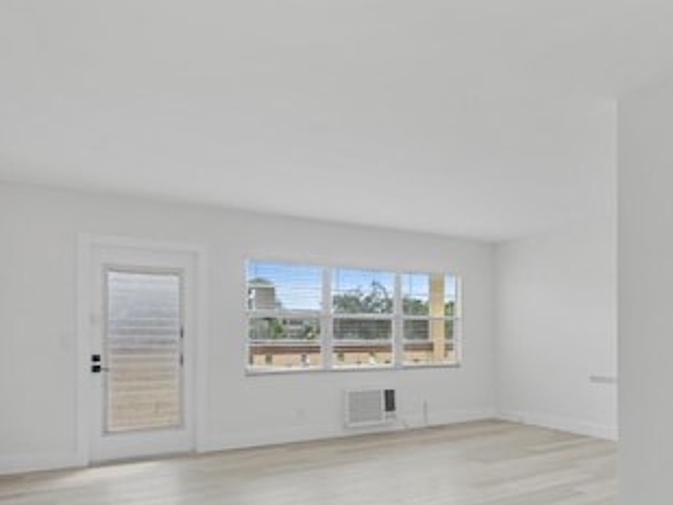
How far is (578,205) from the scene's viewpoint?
5.62 meters

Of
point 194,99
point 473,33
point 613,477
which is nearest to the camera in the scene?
point 473,33

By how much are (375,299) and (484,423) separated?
6.94ft

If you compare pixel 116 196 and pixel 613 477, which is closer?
pixel 613 477

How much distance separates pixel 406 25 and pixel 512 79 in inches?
27.9

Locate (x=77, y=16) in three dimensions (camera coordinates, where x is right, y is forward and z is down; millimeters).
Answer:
(-973, 2810, -907)

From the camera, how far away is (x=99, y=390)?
19.3 ft

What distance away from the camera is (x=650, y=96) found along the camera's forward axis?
2.92m

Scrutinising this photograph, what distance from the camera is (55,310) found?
5815 mm

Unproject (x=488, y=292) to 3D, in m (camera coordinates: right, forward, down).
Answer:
(2.10, 7.90, 0.55)

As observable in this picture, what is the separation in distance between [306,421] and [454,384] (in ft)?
6.64

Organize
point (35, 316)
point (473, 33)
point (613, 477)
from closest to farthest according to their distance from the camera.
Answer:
point (473, 33) → point (613, 477) → point (35, 316)

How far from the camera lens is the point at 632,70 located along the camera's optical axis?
9.11 ft

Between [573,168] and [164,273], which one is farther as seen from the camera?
[164,273]

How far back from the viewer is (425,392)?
23.8 ft

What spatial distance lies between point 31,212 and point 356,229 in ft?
10.0

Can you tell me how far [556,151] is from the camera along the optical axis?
407 centimetres

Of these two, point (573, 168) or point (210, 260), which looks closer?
point (573, 168)

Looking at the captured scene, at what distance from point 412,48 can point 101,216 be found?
409 cm

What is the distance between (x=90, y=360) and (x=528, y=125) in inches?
172

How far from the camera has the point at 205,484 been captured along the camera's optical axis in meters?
4.77

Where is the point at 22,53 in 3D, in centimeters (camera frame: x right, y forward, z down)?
(-135, 322, -86)

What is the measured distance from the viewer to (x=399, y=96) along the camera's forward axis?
10.9 ft
